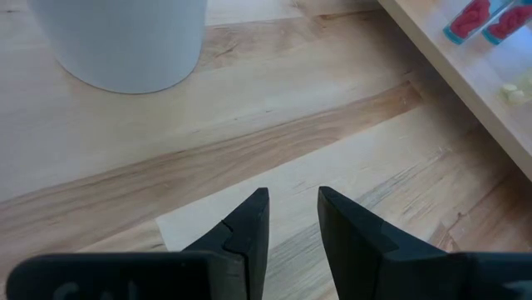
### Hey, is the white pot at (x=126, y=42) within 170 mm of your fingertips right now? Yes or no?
Yes

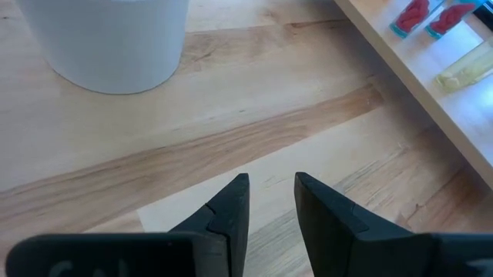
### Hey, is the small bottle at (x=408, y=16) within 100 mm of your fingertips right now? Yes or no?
No

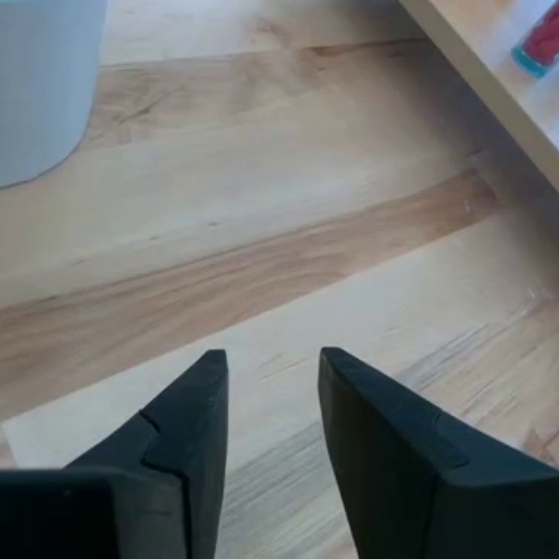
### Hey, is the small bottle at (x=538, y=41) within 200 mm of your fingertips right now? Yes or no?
No

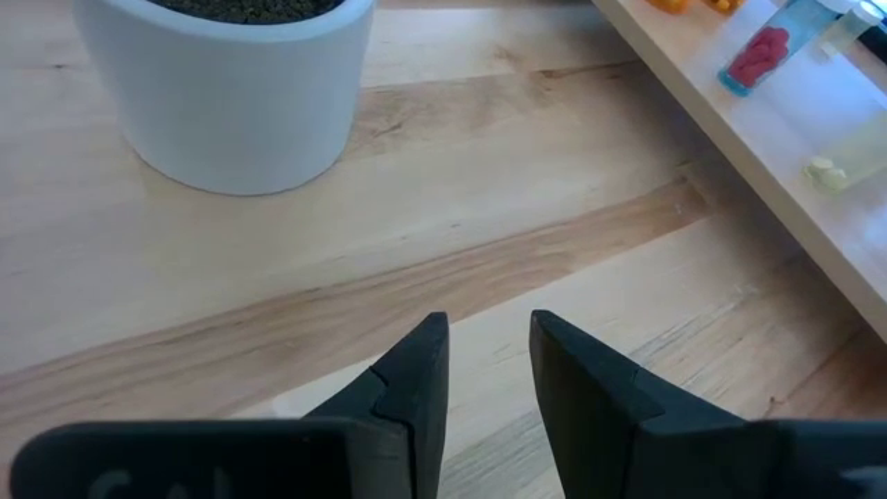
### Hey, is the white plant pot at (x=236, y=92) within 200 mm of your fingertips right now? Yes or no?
Yes

